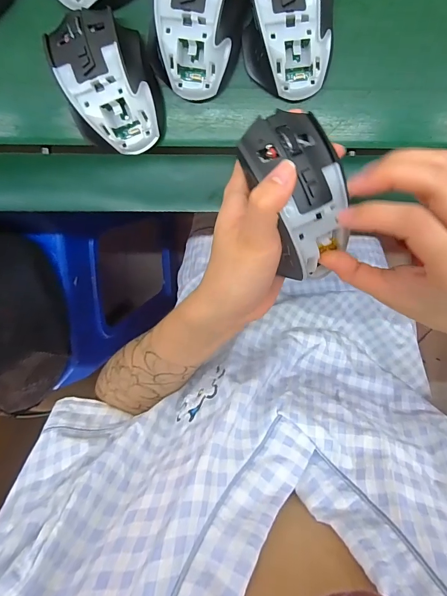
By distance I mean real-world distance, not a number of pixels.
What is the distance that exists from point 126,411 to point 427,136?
37.5cm

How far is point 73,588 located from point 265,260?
20.1 centimetres

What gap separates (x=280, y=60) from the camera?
229 millimetres

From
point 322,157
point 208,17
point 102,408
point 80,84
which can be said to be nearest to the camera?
point 322,157

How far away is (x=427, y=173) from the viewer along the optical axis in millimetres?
146

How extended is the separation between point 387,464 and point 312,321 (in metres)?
0.19

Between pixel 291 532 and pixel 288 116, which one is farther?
pixel 291 532

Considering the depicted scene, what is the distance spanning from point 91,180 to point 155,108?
8.6 cm

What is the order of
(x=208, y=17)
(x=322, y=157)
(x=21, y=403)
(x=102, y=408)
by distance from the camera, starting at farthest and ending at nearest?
(x=21, y=403)
(x=102, y=408)
(x=208, y=17)
(x=322, y=157)

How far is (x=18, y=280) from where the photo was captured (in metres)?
0.53

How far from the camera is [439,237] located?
0.15 m

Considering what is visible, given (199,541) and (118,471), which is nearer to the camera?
(199,541)

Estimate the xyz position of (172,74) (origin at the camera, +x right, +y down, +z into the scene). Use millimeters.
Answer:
(-41, -183, 253)

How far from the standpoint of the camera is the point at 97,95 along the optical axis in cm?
25.5

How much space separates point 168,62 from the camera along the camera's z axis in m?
0.24

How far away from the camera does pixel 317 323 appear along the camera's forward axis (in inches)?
16.45

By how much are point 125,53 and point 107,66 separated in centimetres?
1.7

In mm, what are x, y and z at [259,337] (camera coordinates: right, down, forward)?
(43, 36, 375)

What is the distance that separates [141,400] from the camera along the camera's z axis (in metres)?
0.35

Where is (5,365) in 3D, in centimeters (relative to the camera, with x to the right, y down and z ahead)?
(-28.2, 7.6, 53.7)

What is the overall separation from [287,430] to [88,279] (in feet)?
1.50

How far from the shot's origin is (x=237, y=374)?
1.031 feet

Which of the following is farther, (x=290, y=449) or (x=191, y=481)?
(x=290, y=449)
